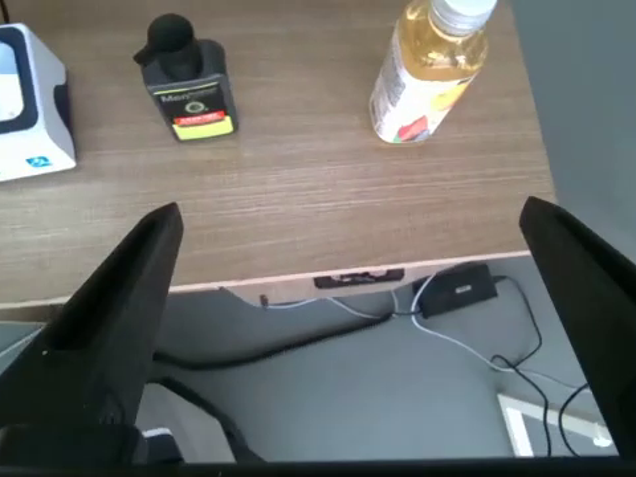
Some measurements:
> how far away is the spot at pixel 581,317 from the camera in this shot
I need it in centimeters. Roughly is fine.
Its depth is about 10 centimeters.
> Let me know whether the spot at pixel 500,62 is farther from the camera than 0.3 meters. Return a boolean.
True
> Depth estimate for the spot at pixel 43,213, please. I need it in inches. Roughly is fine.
15 inches or so.
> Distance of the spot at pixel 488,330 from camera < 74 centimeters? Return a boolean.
False
